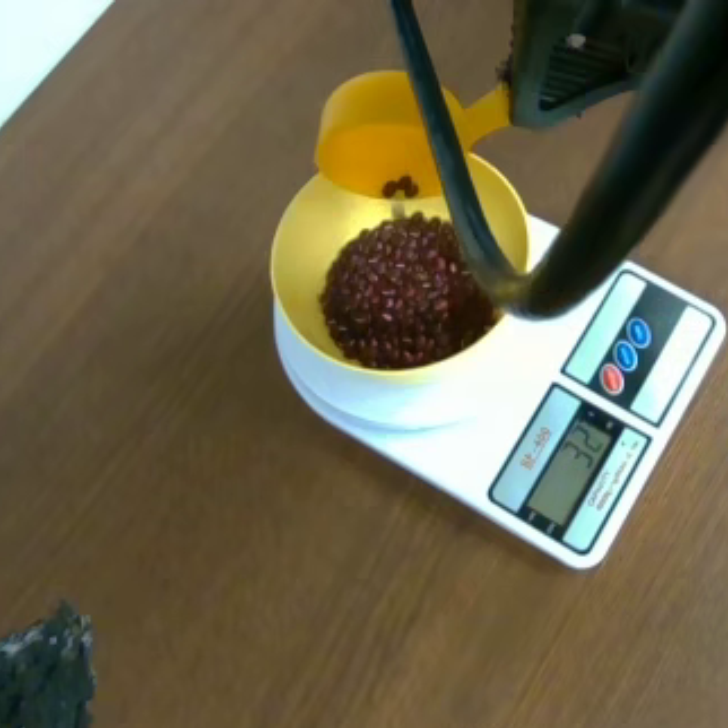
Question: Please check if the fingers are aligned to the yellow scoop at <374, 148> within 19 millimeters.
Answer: No

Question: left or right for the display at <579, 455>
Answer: Right

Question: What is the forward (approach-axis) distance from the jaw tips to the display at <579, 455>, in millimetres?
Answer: ~242 millimeters

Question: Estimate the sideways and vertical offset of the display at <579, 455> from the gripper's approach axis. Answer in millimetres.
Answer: 67 millimeters to the right and 107 millimeters down

